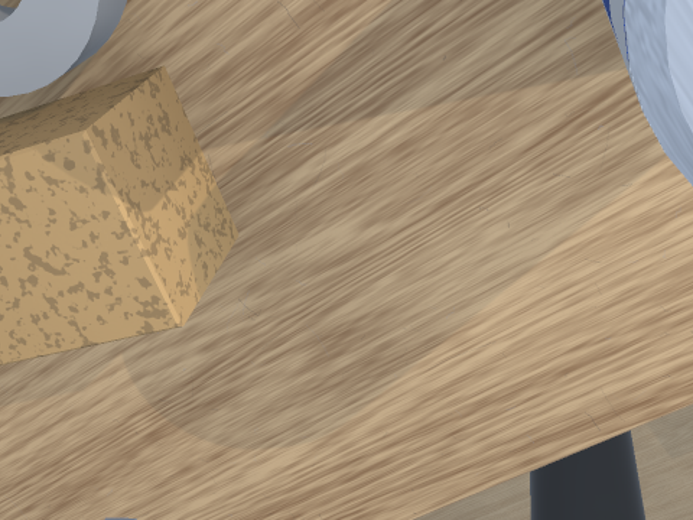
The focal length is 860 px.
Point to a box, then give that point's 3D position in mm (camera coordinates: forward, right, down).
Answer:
(64, 224), at (200, -66, -8)

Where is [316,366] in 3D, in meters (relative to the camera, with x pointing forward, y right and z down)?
(0.270, -0.009, 0.033)

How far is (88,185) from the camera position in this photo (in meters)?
0.193

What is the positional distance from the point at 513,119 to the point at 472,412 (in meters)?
0.097

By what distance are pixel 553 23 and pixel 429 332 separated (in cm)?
9.7

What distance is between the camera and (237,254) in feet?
0.837

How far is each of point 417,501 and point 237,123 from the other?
143 millimetres

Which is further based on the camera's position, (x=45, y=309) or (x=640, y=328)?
(x=640, y=328)

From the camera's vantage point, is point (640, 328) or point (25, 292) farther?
point (640, 328)

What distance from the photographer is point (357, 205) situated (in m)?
0.240

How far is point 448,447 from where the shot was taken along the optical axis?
277mm

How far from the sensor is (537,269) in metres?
0.240

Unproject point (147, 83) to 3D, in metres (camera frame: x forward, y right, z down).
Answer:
(0.218, -0.050, -0.045)

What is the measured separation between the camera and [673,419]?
118.3cm

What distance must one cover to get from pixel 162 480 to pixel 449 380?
11.5cm

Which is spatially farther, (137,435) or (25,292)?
(137,435)

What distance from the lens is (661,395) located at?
253mm

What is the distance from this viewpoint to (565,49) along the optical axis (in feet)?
0.688
